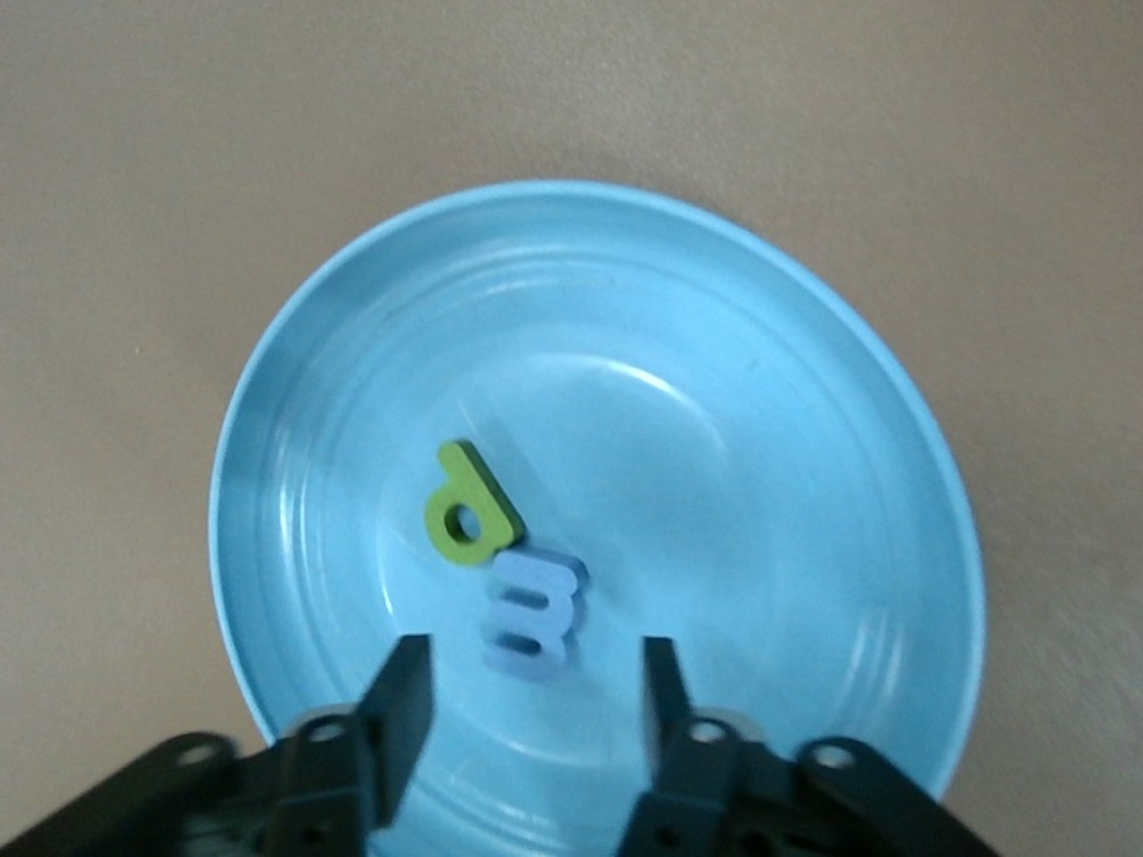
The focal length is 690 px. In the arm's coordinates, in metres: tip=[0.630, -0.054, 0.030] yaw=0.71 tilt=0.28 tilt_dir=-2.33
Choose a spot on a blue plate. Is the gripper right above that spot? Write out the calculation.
Blue plate: pixel (697, 427)
Spot straight below the gripper: (568, 648)
Offset right in the image ~ 0.035 m
Offset up in the image ~ 0.062 m
Image right, in the arm's axes = (cos(yaw), sin(yaw)) = (cos(0.71), sin(0.71)) = (0.758, 0.652)
Image up, in the arm's axes = (-sin(yaw), cos(yaw)) = (-0.652, 0.758)
Move = offset right * image right + offset up * image up = 0.035 * (0.758, 0.652) + 0.062 * (-0.652, 0.758) = (-0.014, 0.070) m
Goal = tip + move = (0.630, -0.054) + (-0.014, 0.070) = (0.616, 0.016) m
Length of the move = sqrt((-0.014)**2 + 0.070**2) = 0.071 m
Lined up (within 0.02 m)? 0.071 >= 0.02, so no
